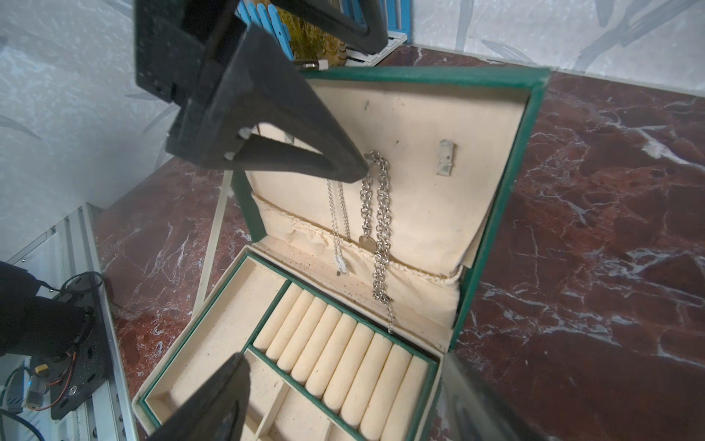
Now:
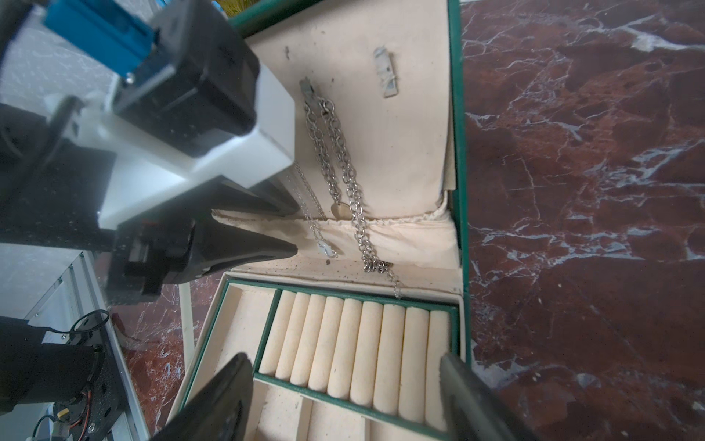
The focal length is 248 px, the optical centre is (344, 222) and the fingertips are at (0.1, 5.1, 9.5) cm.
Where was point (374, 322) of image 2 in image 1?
[362, 344]
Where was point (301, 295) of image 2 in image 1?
[306, 293]
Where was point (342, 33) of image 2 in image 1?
[419, 112]
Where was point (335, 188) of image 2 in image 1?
[368, 224]
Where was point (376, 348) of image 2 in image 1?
[357, 367]
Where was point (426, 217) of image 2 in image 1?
[437, 279]
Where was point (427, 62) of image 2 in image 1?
[483, 164]
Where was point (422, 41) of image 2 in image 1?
[485, 148]
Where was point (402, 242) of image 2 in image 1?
[410, 289]
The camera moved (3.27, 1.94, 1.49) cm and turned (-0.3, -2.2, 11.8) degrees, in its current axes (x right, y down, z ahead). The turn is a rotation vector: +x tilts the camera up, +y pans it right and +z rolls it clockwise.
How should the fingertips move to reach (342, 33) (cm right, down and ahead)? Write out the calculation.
Match in image 1: (419, 112)
Lens distortion: small
Corrected for the turn = (419, 112) rotated by (0.3, 2.2, -11.8) degrees = (405, 95)
Parallax in x = 405 - 342 = 63 px
Pixels from centre = 405 - 344 = 61 px
Depth = (focal length × move right - pixels from centre × move ahead) / parallax = (248 × 3.27 - 61 × 1.49) / 63 = (810.96 - 90.89) / 63 = 720.07 / 63 = 11.4 cm
Right of the camera ≈ -0.1 cm
Down from the camera ≈ -8.1 cm
From the fingertips = (right, down, depth) - fingertips = (-0.1, -8.1, 11.4) - (0.1, 5.1, 9.5) = (-0.2, -13.2, 1.9) cm
Between the fingers? no
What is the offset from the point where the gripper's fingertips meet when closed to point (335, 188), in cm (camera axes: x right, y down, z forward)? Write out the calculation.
Match in image 1: (368, 224)
Lens distortion: small
Corrected for the turn = (368, 224) rotated by (0.3, 2.2, -11.8) degrees = (377, 217)
Parallax in x = 377 - 335 = 42 px
Pixels from centre = 377 - 344 = 33 px
Depth = (focal length × move right - pixels from centre × move ahead) / parallax = (248 × 3.27 - 33 × 1.49) / 42 = (810.96 - 49.17) / 42 = 761.79 / 42 = 18.1 cm
Right of the camera ≈ -0.6 cm
Down from the camera ≈ -2.3 cm
From the fingertips = (right, down, depth) - fingertips = (-0.6, -2.3, 18.1) - (0.1, 5.1, 9.5) = (-0.7, -7.4, 8.6) cm
Between the fingers? no
